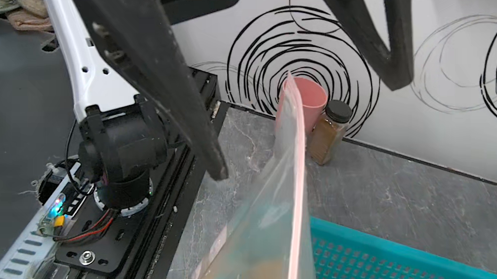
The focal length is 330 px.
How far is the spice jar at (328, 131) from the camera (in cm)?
56.7
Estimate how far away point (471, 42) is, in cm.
59.3
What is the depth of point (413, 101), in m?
0.676
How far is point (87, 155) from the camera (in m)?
0.345
